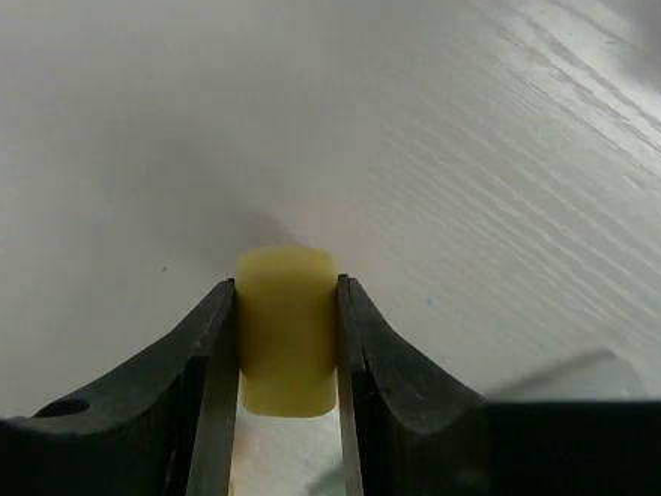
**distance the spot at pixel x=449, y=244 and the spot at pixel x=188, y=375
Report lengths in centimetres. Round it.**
10 cm

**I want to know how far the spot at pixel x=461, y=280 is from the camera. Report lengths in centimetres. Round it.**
17 cm

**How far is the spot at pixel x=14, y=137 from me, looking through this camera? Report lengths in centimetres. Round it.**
17 cm

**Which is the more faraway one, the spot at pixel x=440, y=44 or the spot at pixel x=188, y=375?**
the spot at pixel x=440, y=44

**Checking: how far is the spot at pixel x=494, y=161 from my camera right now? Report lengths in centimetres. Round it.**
16 cm

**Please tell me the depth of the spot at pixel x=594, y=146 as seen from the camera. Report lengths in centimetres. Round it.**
16 cm

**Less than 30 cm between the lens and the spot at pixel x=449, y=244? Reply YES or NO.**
YES

